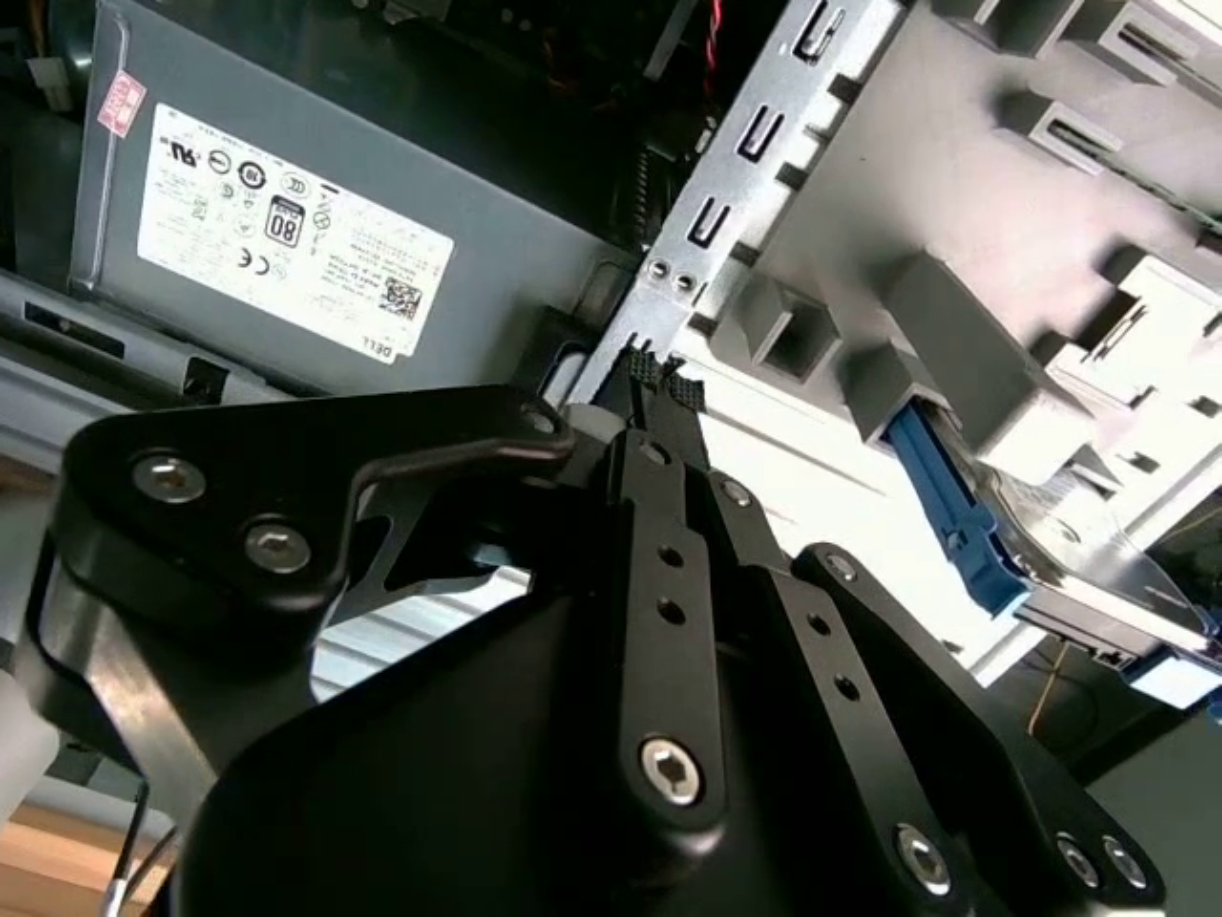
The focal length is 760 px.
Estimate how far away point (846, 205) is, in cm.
33.4
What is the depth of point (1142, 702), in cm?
168.1
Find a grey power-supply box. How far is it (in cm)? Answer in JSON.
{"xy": [333, 201], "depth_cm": 19.2}
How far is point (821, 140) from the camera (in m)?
0.326
